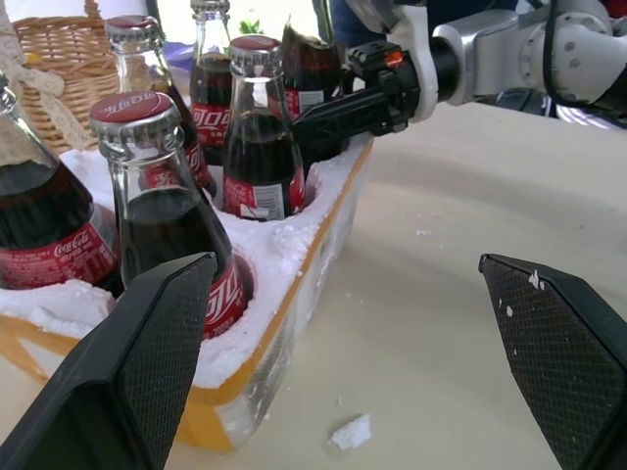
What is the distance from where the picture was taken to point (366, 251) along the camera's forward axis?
0.346 metres

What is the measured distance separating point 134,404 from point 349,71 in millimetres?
272

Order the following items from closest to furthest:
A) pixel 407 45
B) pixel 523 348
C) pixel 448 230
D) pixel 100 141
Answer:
1. pixel 523 348
2. pixel 100 141
3. pixel 407 45
4. pixel 448 230

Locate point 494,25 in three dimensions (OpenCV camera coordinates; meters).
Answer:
(0.128, -0.148, 0.269)

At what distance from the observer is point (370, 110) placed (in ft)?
0.850

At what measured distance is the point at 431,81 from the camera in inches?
10.40

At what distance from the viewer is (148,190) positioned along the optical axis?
0.466 ft

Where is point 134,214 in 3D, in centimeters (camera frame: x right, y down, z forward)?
(-6.7, -0.8, 14.5)

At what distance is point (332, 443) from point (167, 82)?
232mm

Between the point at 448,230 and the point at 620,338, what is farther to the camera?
the point at 448,230

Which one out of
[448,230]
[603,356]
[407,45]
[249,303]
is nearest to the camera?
[603,356]

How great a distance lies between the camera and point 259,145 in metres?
0.211

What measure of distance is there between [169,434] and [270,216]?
0.551 ft

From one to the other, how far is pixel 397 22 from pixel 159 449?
0.937 ft

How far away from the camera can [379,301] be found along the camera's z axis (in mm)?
302

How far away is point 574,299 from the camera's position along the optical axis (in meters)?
0.071

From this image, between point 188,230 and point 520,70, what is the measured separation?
266 mm

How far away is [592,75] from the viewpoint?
259 mm

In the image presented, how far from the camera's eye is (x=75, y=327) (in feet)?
0.520

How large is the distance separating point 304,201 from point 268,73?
0.264 ft

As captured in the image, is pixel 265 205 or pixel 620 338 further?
pixel 265 205

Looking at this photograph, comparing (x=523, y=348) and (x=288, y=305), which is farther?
(x=288, y=305)

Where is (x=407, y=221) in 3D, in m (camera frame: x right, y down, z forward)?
(0.092, -0.014, 0.378)
